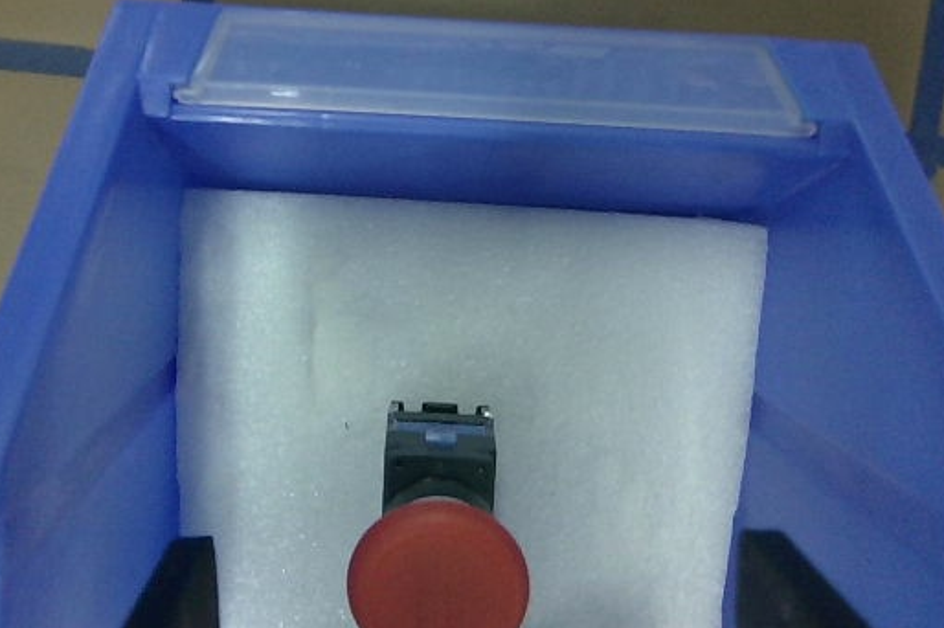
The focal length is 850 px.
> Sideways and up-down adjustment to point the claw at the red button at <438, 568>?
Left 0.5 cm, down 1.1 cm.
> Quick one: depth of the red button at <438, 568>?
17.7 cm.
